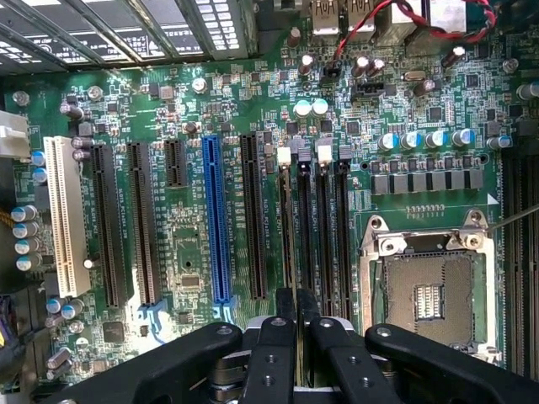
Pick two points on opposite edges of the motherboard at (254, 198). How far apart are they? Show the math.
Actual span ~ 27.1 cm
Endpoints: (17, 208), (502, 188)
Span in pixels = sqrt((502 - 17)**2 + (208 - 188)**2) = 485 px
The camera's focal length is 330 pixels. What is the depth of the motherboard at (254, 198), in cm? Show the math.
Depth = focal length * actual span / span in pixels = 330 * 27.1 / 485 = 18.4 cm
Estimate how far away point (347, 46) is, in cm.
18.0
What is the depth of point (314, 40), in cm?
17.5
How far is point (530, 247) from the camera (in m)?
0.18
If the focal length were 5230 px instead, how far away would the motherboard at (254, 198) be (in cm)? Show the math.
Depth = focal length * actual span / span in pixels = 5230 * 27.1 / 485 = 292.2 cm
